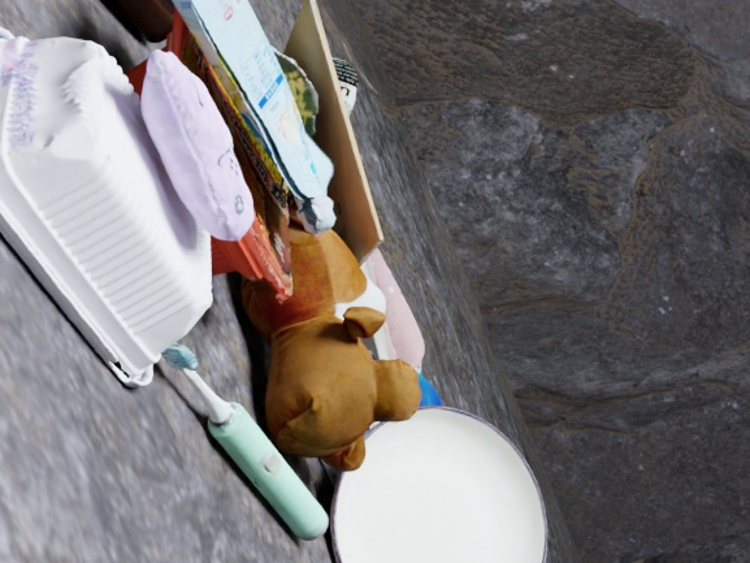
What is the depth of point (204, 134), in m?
0.612
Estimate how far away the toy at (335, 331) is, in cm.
88.8
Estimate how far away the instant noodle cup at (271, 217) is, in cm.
79.7
